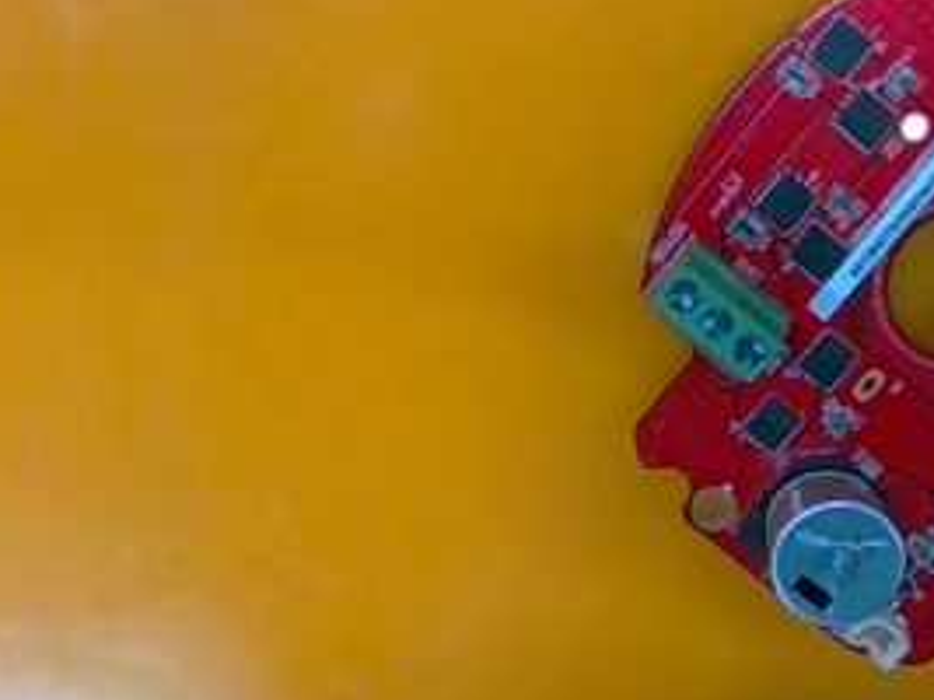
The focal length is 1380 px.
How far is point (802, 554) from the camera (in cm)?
16.4
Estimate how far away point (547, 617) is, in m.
0.193
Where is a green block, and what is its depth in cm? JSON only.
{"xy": [704, 299], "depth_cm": 15.9}
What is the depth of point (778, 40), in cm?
16.5
